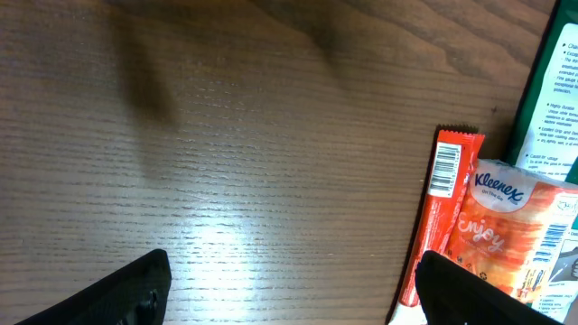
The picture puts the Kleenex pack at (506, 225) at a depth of 163mm.
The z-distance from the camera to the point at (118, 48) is 121mm.
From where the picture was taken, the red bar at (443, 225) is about 185mm away.
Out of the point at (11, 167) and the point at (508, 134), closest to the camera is the point at (11, 167).
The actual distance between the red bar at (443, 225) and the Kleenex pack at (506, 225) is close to 33mm.
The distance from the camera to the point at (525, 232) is 155mm.
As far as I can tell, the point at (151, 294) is 88mm from the camera.
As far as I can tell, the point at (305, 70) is 145mm from the camera.
